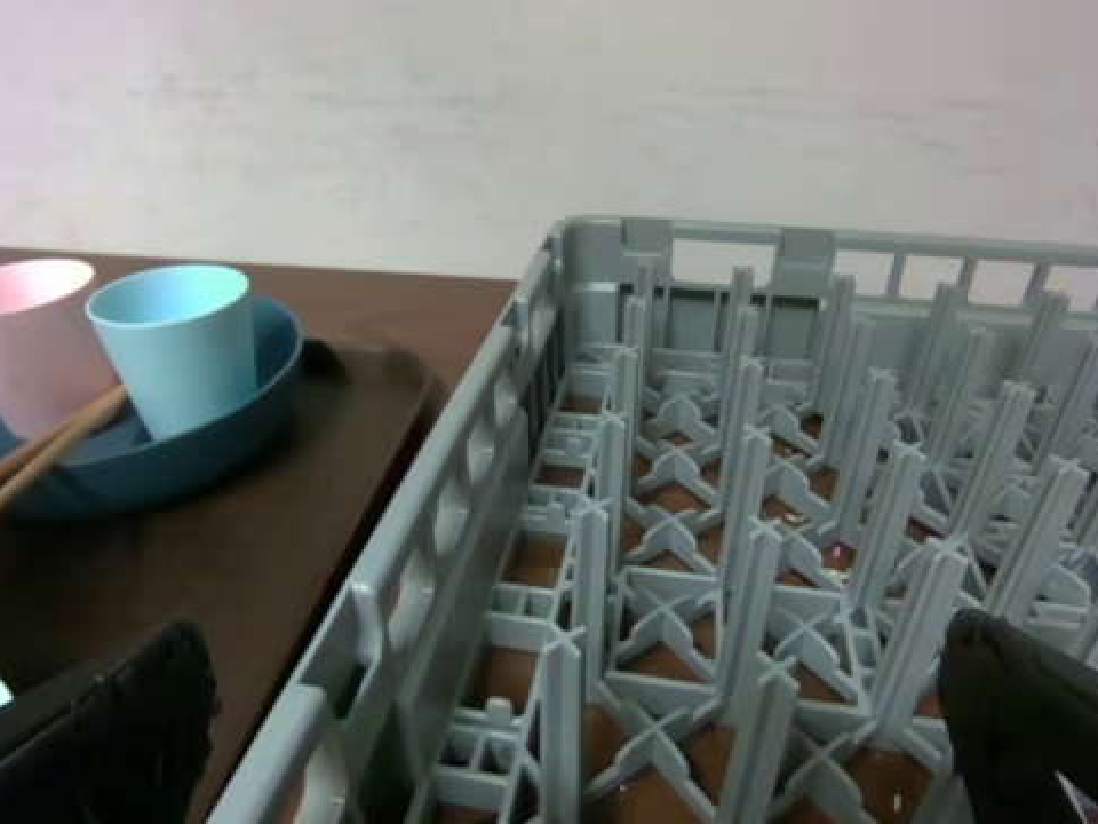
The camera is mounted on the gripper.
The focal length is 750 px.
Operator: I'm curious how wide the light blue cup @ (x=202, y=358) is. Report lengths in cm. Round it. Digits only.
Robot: 7
